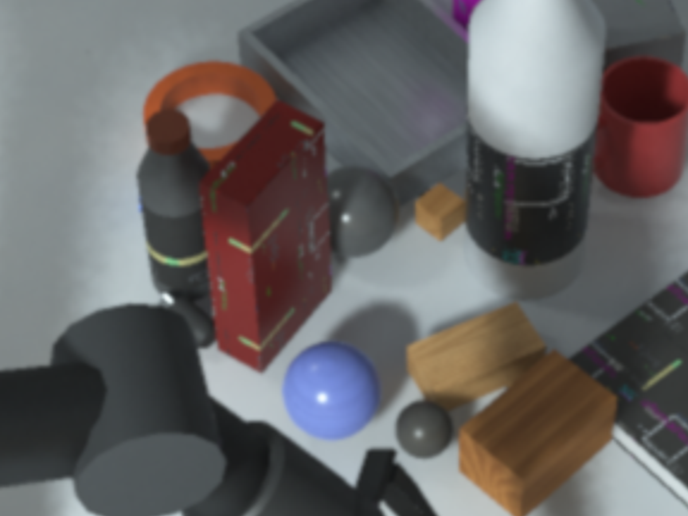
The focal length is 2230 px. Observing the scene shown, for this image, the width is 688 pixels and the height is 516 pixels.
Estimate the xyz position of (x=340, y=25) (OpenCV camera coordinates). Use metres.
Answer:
(-0.003, -0.184, 1.757)

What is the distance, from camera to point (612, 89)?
1636 millimetres

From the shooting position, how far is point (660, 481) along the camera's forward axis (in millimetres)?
1489

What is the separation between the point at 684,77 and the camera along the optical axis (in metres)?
1.610

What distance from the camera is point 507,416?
4.805 feet

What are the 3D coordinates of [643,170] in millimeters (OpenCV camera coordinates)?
(219, -64, 1619)

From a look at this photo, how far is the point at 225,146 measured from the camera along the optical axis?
1.653 meters

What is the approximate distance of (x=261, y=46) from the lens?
1693 millimetres

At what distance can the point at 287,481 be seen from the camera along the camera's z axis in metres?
1.135

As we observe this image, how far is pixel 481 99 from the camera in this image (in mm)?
1449

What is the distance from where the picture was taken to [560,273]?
1.573m
